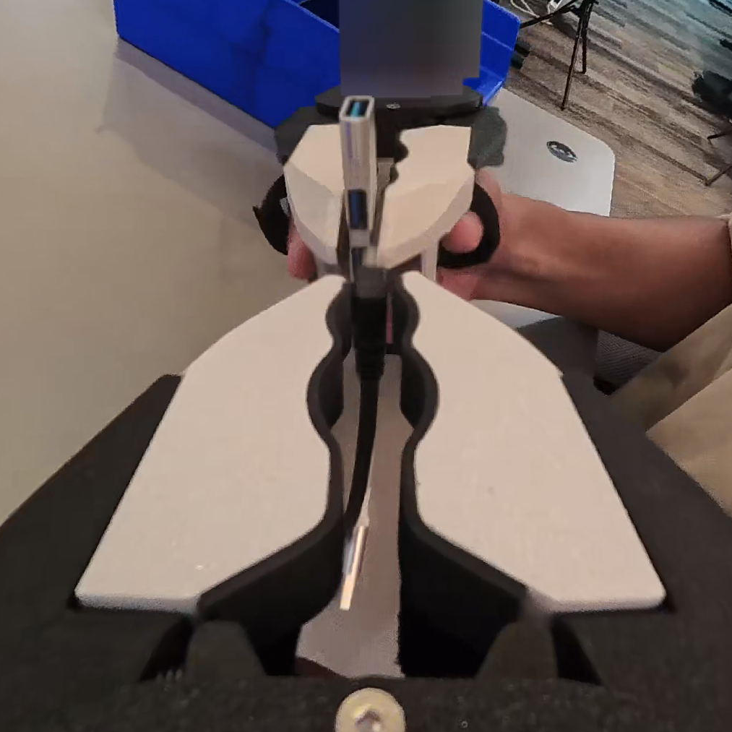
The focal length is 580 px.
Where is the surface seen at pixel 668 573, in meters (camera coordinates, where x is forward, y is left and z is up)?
(0.067, -0.034, -0.023)

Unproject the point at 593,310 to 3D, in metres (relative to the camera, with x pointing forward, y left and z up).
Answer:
(0.396, -0.159, 0.040)

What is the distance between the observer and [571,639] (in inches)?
2.45

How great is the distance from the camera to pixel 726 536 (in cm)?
7.0

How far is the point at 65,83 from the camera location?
0.407 metres

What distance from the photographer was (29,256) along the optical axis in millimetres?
317

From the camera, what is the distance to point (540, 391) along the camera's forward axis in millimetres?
91

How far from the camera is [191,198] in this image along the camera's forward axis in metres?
0.383

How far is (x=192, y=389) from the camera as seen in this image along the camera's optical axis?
9.3 cm

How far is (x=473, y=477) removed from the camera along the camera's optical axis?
78 mm

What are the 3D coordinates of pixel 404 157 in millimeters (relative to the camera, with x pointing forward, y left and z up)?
(200, -14, 75)

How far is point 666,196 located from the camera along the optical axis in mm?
2329
